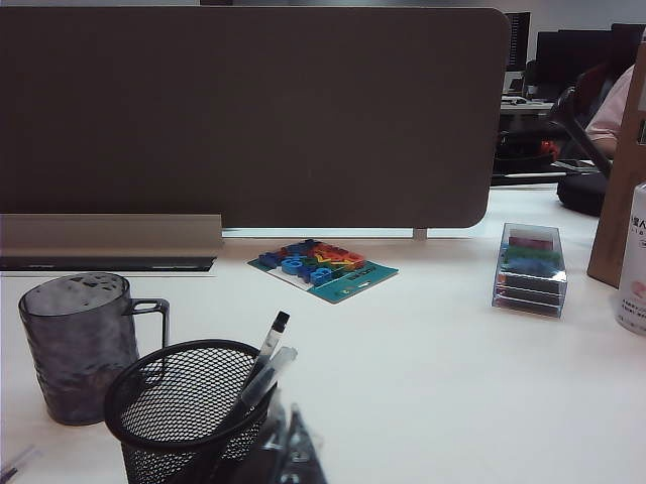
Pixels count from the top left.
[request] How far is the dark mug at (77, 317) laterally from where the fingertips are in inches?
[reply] 6.9 inches to the left
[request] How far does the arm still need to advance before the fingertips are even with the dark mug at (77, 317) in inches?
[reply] about 7.3 inches
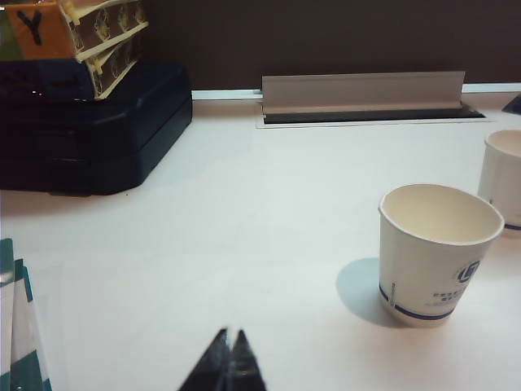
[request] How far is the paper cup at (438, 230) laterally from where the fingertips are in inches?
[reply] 5.4 inches to the right
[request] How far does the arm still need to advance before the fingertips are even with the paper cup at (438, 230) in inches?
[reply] about 6.7 inches
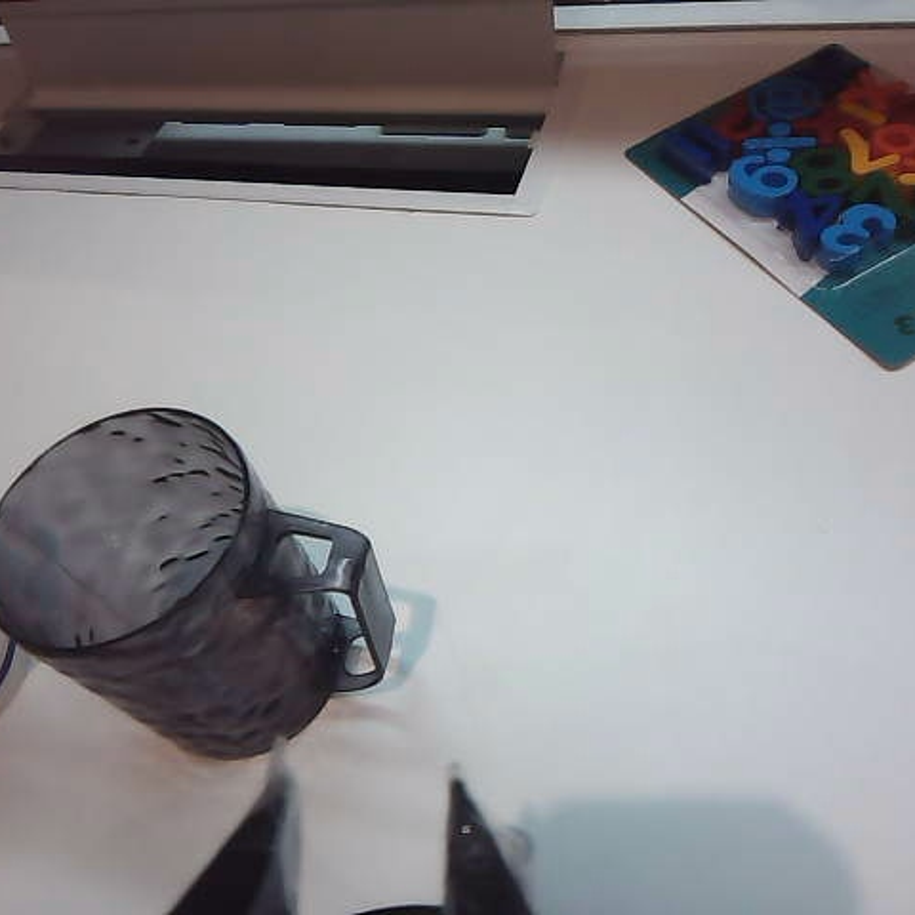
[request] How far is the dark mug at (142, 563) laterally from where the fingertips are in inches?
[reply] 3.9 inches to the left
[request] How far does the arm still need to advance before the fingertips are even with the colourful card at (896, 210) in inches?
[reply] about 11.9 inches
